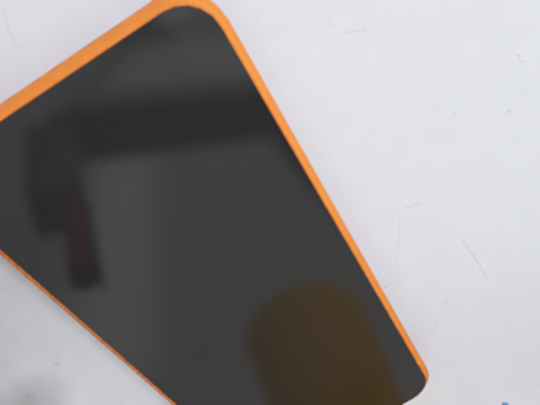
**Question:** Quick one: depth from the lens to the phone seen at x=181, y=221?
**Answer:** About 11 centimeters.

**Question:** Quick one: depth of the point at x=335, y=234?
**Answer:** About 12 centimeters.

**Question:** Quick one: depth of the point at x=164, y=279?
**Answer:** About 12 centimeters.

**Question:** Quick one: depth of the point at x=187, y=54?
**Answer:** About 9 centimeters.

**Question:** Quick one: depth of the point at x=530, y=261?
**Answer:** About 15 centimeters.

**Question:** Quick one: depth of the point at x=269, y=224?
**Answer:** About 12 centimeters.

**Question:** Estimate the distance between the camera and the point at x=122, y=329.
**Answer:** About 12 centimeters.

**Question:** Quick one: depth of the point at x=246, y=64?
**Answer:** About 10 centimeters.

